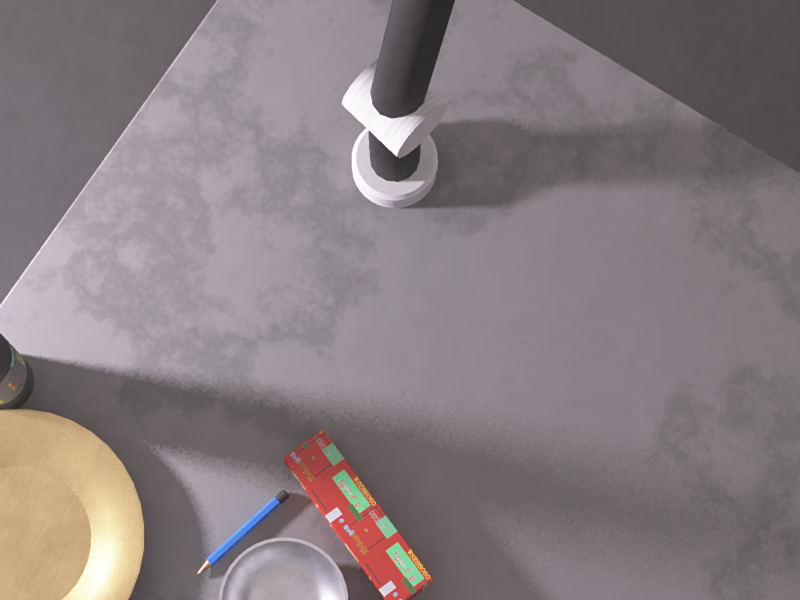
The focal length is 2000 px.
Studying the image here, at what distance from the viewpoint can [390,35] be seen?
1645 millimetres

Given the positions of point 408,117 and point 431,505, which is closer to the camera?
point 408,117

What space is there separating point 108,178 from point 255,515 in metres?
0.368

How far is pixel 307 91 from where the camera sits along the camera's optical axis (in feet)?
6.578

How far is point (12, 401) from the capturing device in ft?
6.235

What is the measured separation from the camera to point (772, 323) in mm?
1952

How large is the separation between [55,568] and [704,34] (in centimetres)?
124.1

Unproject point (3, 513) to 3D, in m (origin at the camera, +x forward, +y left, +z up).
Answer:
(1.906, 0.378, -0.204)

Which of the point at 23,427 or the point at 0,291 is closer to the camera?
the point at 23,427

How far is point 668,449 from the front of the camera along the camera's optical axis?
192.4 cm

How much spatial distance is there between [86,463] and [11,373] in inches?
5.02

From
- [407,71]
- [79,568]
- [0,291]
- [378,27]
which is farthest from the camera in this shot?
[0,291]

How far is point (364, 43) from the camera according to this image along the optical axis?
79.39 inches

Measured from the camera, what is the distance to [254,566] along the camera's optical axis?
1.888 meters

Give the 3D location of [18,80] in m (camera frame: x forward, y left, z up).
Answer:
(2.670, 0.509, 0.293)

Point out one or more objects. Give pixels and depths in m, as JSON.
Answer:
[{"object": "pencil", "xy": [245, 530], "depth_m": 1.898}]

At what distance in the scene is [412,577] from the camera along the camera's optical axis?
186.1 cm

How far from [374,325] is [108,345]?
26.0 cm
